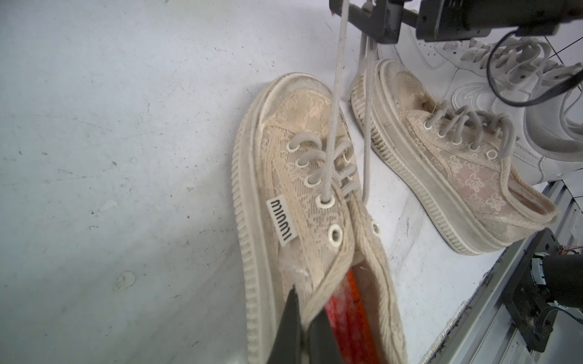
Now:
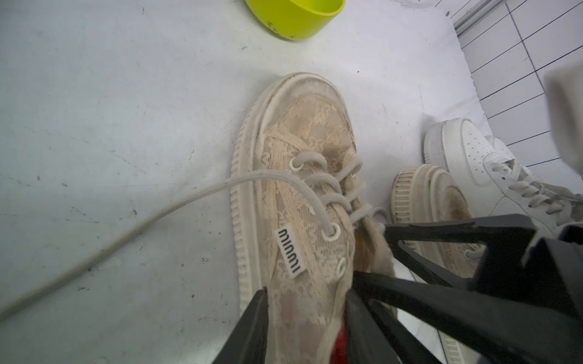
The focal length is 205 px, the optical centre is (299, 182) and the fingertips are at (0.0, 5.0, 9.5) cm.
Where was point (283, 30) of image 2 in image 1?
out of view
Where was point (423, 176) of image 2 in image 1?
[373, 70]
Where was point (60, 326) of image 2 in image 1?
[85, 255]
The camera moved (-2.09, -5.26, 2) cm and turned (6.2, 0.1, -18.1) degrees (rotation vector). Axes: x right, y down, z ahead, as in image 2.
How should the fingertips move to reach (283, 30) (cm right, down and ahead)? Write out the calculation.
In image 1: out of view, so can't triangulate
Depth ≈ 19.7 cm
Right of the camera ≈ -1.5 cm
Down from the camera ≈ -13.7 cm
From the fingertips = (right, down, depth) - fingertips = (-1.5, -13.7, 19.7) - (0.0, 5.0, 9.5) = (-1.5, -18.7, 10.2) cm
Would the fingertips close on that exact spot? no
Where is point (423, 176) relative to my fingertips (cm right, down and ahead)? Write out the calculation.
In image 1: (373, 70)
Lens distortion: small, but non-square pixels can throw off triangulation
Depth ≈ 21.3 cm
Right of the camera = (x - centre x) × depth / focal length = (423 - 299) × 21.3 / 205 = 12.9 cm
Down from the camera = (y - centre y) × depth / focal length = (176 - 182) × 21.3 / 205 = -0.6 cm
From the fingertips = (right, down, depth) - fingertips = (12.9, -0.6, 21.3) - (0.0, 5.0, 9.5) = (12.9, -5.6, 11.8) cm
Would the fingertips close on that exact spot? no
